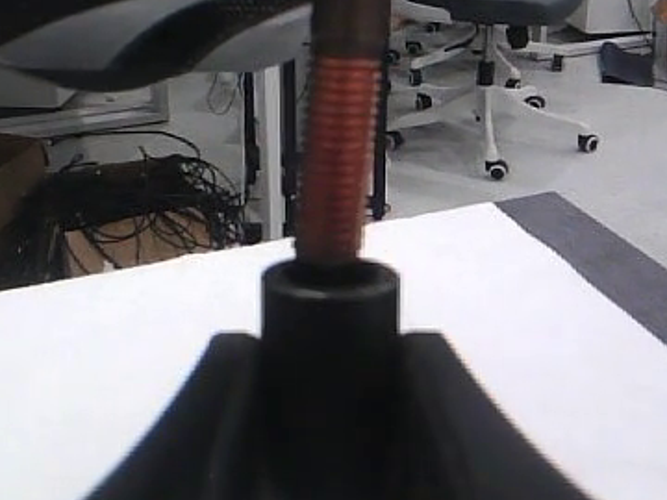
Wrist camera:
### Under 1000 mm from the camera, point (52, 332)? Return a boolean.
True

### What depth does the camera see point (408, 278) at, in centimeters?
Point (408, 278) sits about 75.3 cm away.

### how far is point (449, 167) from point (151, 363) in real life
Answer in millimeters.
Estimated: 2160 mm.

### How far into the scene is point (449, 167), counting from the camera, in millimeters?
Close to 2732 mm.

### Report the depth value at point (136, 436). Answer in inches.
Roughly 23.1 in.

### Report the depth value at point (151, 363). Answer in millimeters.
651 mm or so.

